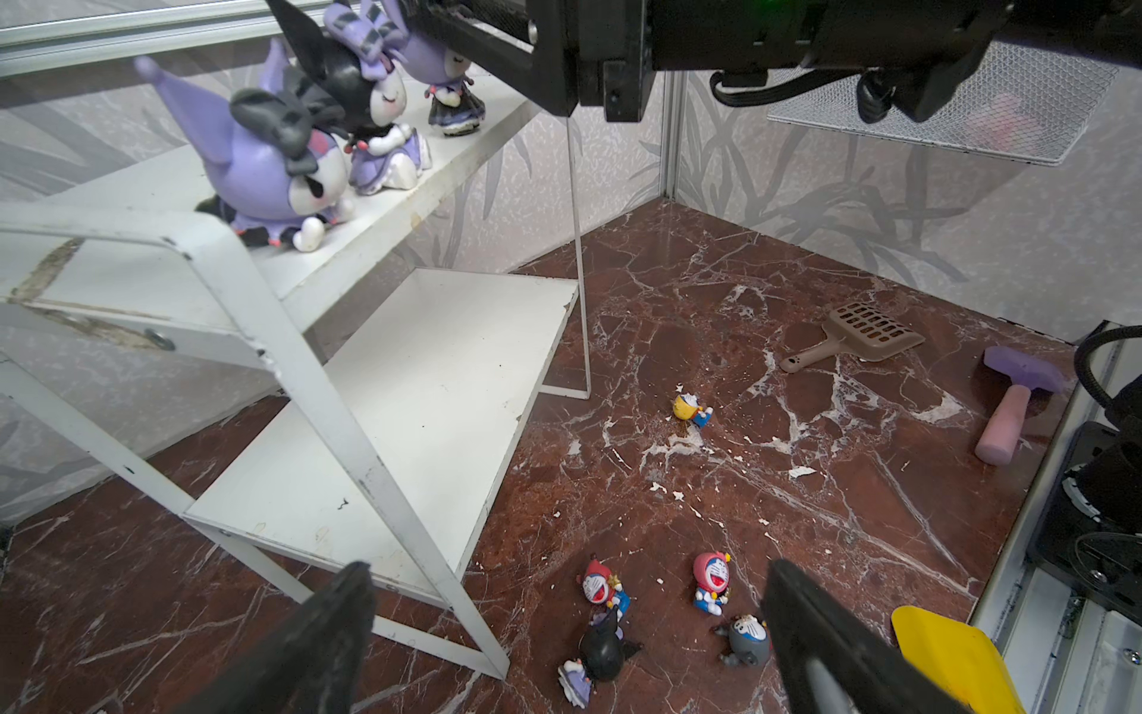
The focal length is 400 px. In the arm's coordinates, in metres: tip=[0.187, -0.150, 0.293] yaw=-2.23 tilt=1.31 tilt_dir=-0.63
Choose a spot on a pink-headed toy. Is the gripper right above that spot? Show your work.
Pink-headed toy: at (711, 578)
Going straight down, the gripper lands: below the picture
Gap right in the picture ~ 0.099 m
Gap up in the picture ~ 0.099 m
Picture right, in the arm's axes = (cos(yaw), sin(yaw)) = (cos(-2.23), sin(-2.23)) = (-0.612, -0.790)
Picture up, in the arm's axes = (-sin(yaw), cos(yaw)) = (0.790, -0.612)
Move = gap right * picture right + gap up * picture up = 0.099 * (-0.612, -0.790) + 0.099 * (0.790, -0.612) = (0.018, -0.139) m
Goal = tip + move = (0.187, -0.150) + (0.018, -0.139) = (0.205, -0.289) m
Length of the move = sqrt(0.018**2 + (-0.139)**2) = 0.140 m
Lined up (within 0.02 m)? 0.140 >= 0.02, so no
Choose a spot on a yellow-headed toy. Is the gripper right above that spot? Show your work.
Yellow-headed toy: at (692, 409)
Going straight down, the gripper lands: below the picture
Gap right in the picture ~ 0.124 m
Gap up in the picture ~ 0.273 m
Picture right, in the arm's axes = (cos(yaw), sin(yaw)) = (cos(-2.23), sin(-2.23)) = (-0.612, -0.790)
Picture up, in the arm's axes = (-sin(yaw), cos(yaw)) = (0.790, -0.612)
Move = gap right * picture right + gap up * picture up = 0.124 * (-0.612, -0.790) + 0.273 * (0.790, -0.612) = (0.140, -0.265) m
Goal = tip + move = (0.187, -0.150) + (0.140, -0.265) = (0.327, -0.415) m
Length of the move = sqrt(0.140**2 + (-0.265)**2) = 0.300 m
Lined up (within 0.02 m)? 0.300 >= 0.02, so no
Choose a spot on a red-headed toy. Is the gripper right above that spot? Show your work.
Red-headed toy: at (599, 586)
Going straight down, the gripper lands: below the picture
Gap right in the picture ~ 0.004 m
Gap up in the picture ~ 0.097 m
Picture right, in the arm's axes = (cos(yaw), sin(yaw)) = (cos(-2.23), sin(-2.23)) = (-0.612, -0.790)
Picture up, in the arm's axes = (-sin(yaw), cos(yaw)) = (0.790, -0.612)
Move = gap right * picture right + gap up * picture up = 0.004 * (-0.612, -0.790) + 0.097 * (0.790, -0.612) = (0.074, -0.063) m
Goal = tip + move = (0.187, -0.150) + (0.074, -0.063) = (0.261, -0.213) m
Length of the move = sqrt(0.074**2 + (-0.063)**2) = 0.097 m
Lined up (within 0.02 m)? 0.097 >= 0.02, so no
